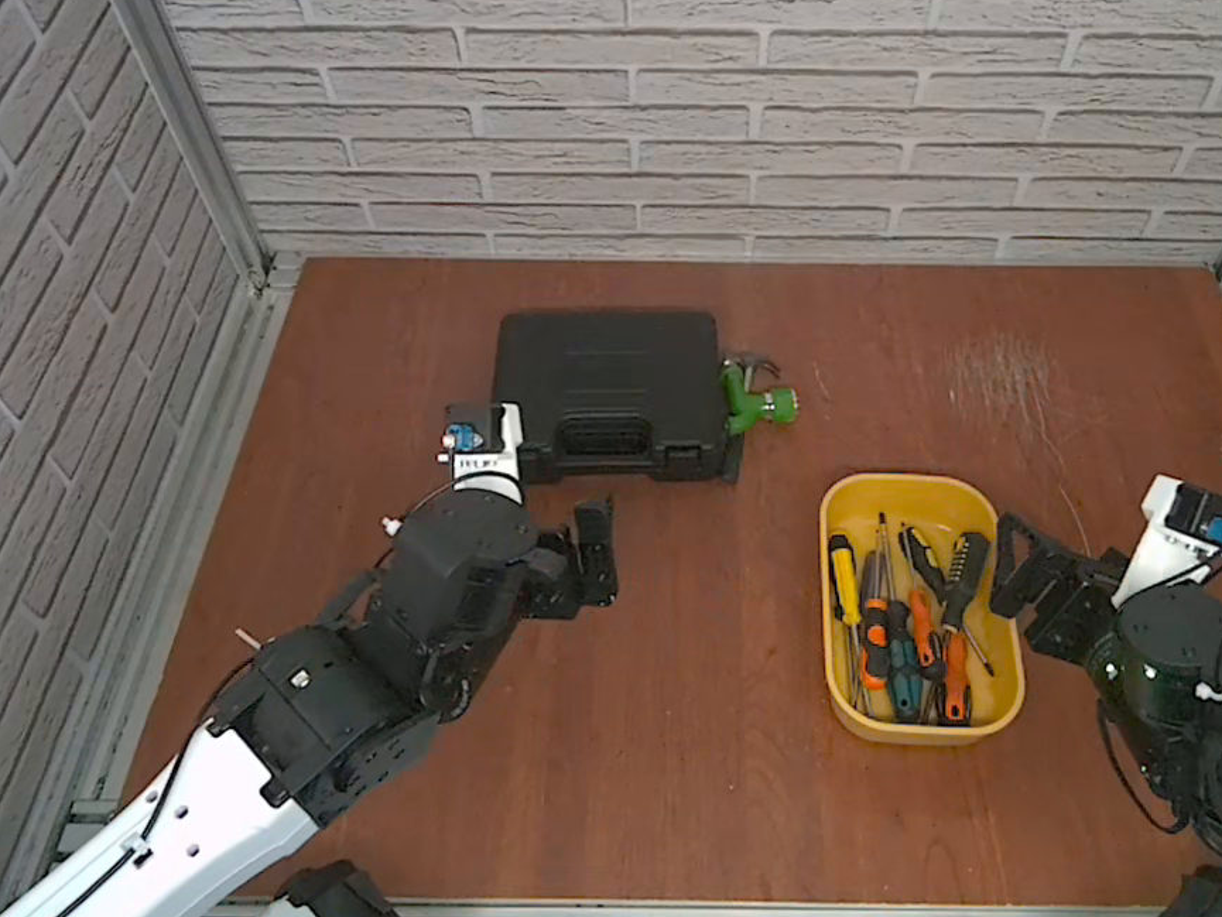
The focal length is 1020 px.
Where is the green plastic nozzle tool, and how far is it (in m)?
(746, 409), 1.066 m
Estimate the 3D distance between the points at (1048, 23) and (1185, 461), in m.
0.472
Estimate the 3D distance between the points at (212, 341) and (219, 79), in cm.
30.3
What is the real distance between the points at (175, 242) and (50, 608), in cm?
40.4
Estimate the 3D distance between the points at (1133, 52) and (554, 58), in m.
0.595
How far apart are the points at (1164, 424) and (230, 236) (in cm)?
108.7
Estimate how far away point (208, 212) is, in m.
1.165
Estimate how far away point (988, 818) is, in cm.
83.9
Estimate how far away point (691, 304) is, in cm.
120.6
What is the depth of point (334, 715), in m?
0.490
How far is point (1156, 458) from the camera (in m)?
1.069
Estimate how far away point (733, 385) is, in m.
1.098
